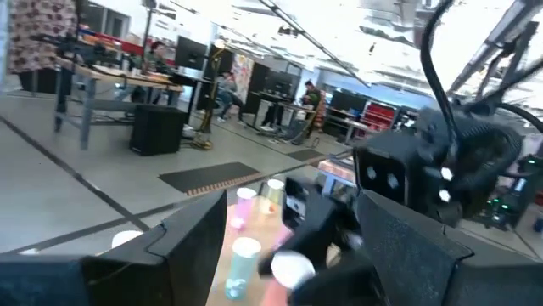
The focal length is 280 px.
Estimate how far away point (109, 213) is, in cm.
200.6
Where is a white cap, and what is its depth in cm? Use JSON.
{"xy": [293, 269], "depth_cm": 17.2}
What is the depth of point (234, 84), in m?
5.664
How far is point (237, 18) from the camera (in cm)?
576.1
